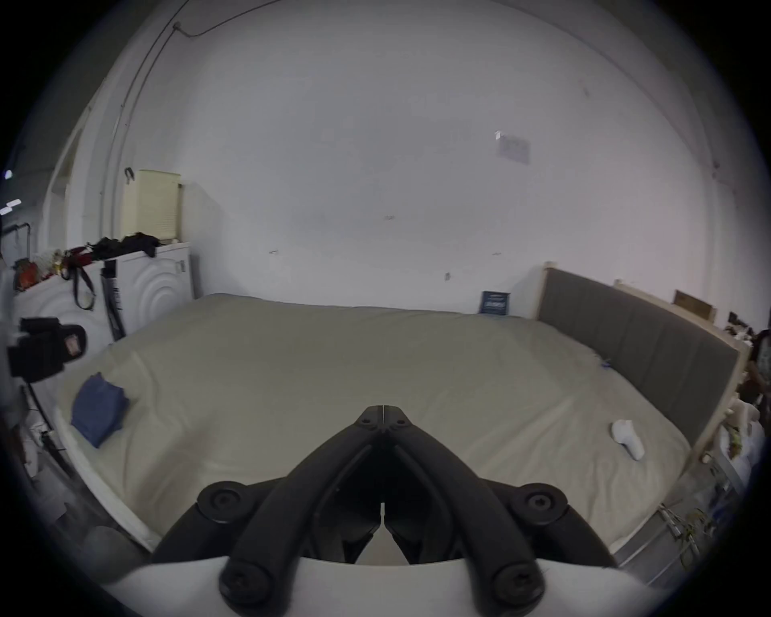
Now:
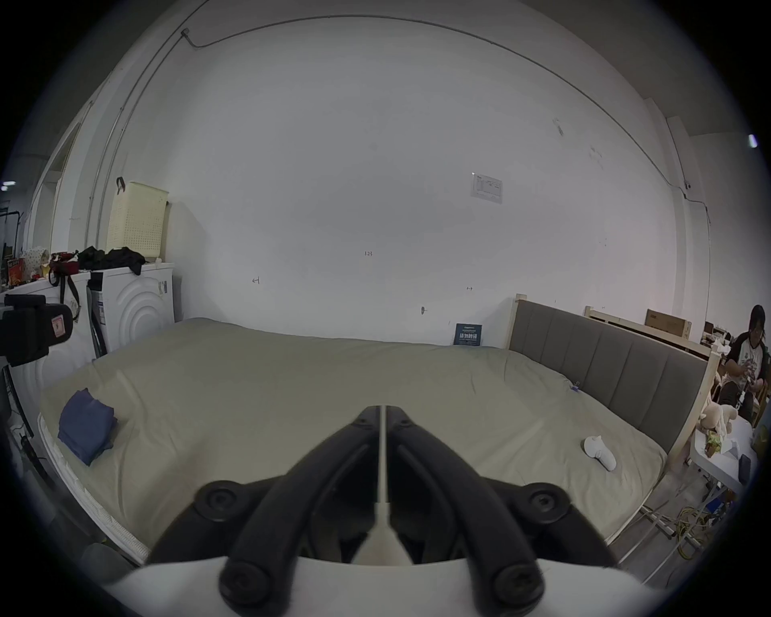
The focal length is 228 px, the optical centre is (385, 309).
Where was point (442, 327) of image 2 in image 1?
[467, 294]
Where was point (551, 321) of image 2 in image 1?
[582, 291]
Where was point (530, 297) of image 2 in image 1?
[560, 265]
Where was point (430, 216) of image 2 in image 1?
[453, 177]
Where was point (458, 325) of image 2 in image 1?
[484, 293]
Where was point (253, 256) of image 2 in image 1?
[270, 228]
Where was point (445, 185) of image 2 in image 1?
[467, 146]
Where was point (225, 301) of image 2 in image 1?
[244, 275]
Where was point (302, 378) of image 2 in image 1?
[319, 349]
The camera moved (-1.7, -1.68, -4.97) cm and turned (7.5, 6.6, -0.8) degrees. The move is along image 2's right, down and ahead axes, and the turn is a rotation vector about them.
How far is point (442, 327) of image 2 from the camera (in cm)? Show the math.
Same point in image 1: (467, 294)
Lens distortion: small
Without the rotation = (467, 294) rotated by (-7.5, -6.6, 0.8) degrees = (438, 325)
Disparity in x = 438 − 442 = -4 px, too small to triangulate
Depth by eye ≈ 131.9 cm
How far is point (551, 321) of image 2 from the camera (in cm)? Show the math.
Same point in image 1: (582, 291)
Lens distortion: too large to triangulate
Depth by eye ≈ 93.1 cm
